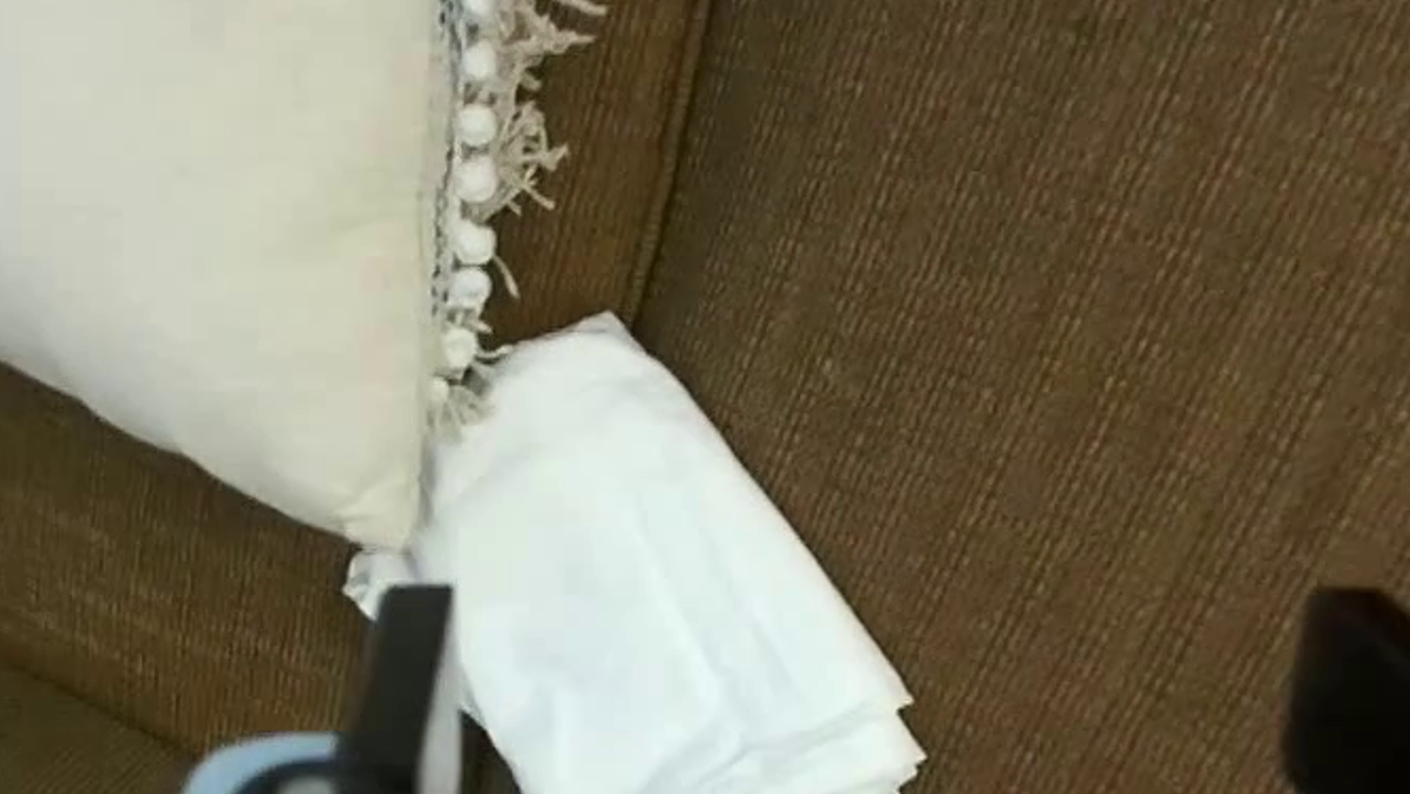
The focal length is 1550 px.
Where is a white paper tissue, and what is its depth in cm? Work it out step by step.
Position in the image: (691, 695)
Endpoints: (489, 738), (780, 519)
Size in the image = √((780 − 489)² + (738 − 519)²) = 364 px
Actual size ≈ 12.9 cm
Depth = focal length × actual size ÷ size in the image = 1550 × 12.9 ÷ 364 = 54.9 cm
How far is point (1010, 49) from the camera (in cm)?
47.6
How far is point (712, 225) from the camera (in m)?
0.54
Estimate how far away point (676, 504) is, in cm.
53.3
